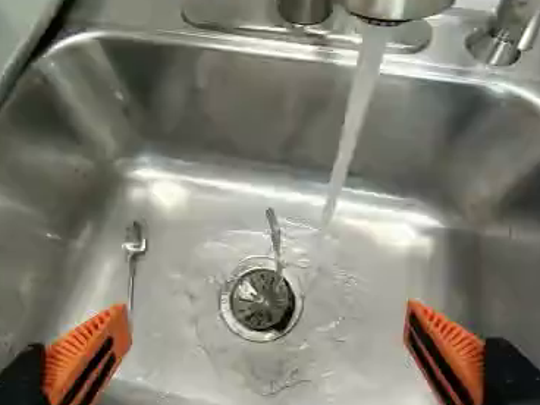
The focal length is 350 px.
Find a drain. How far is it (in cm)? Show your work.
Position in the image: (261, 307)
Opposite edges: (229, 277), (291, 327)
Apparent span = √((291 - 229)² + (327 - 277)²) = 80 px
Real span ≈ 10.5 cm
Depth = focal length × real span / apparent span = 350 × 10.5 / 80 = 45.9 cm
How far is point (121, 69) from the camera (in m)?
0.390
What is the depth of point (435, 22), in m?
0.359
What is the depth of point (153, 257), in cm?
48.0
